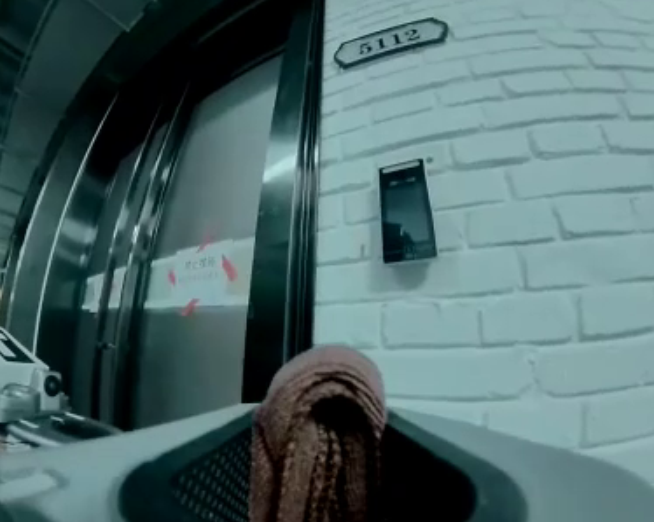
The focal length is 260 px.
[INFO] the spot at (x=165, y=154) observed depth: 111.4 cm.
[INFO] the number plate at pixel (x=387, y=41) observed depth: 51.4 cm.
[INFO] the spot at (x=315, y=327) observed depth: 39.2 cm.
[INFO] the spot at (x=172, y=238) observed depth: 97.3 cm.
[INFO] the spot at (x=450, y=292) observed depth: 32.6 cm.
